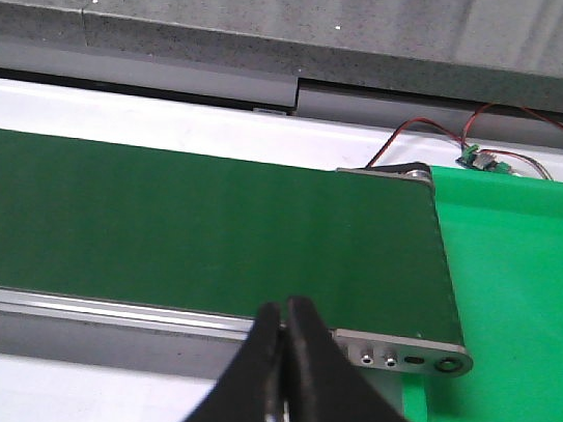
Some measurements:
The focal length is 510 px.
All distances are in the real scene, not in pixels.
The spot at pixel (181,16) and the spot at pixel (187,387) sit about 374mm from each other.
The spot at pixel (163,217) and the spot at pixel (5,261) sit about 97mm from each other.
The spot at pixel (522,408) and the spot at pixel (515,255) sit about 146mm from each other.
